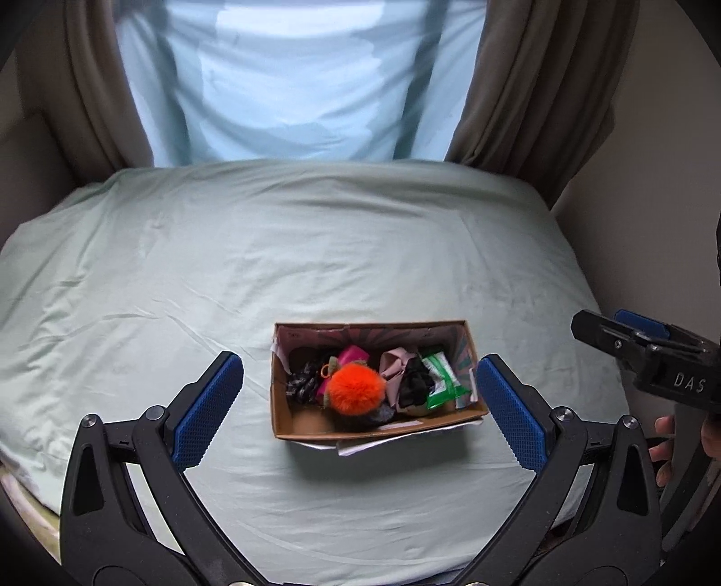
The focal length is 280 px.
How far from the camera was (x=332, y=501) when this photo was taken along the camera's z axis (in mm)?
337

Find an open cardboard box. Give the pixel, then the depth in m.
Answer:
[293,419], 0.405 m

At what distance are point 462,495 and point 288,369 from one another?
0.386 metres

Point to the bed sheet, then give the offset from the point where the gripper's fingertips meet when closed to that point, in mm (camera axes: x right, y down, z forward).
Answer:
[225, 271], offset (-288, -48, 418)

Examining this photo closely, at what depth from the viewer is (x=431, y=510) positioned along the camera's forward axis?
1.098 ft

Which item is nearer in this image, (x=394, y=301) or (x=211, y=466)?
(x=211, y=466)

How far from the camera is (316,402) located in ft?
1.372

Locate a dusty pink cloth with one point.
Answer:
(394,365)

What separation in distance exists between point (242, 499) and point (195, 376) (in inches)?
9.24

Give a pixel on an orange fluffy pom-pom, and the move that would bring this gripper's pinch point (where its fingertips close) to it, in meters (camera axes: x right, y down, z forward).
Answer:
(356, 389), offset (-0.004, 0.105, 0.199)

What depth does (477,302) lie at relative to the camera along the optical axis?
23.18 inches

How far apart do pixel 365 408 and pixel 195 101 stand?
1.101 m

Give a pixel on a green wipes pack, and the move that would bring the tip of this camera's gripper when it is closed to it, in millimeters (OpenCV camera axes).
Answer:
(442, 381), offset (131, 131, 278)

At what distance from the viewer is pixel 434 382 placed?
1.363 feet

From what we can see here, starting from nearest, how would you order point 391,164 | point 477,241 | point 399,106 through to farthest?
point 477,241 → point 391,164 → point 399,106

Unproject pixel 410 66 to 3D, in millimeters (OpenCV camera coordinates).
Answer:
(173, -726, 747)

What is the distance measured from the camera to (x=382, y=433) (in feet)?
1.077

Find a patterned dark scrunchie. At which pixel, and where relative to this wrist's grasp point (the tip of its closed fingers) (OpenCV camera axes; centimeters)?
[302,386], offset (-9.2, 14.1, 28.5)

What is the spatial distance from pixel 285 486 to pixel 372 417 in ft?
0.633

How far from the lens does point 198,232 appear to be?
0.599 metres

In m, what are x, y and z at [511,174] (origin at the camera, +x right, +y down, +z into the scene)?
(0.603, -0.411, 0.935)

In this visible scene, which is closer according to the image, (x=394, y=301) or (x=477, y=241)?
(x=394, y=301)

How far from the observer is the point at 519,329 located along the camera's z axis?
1.832ft
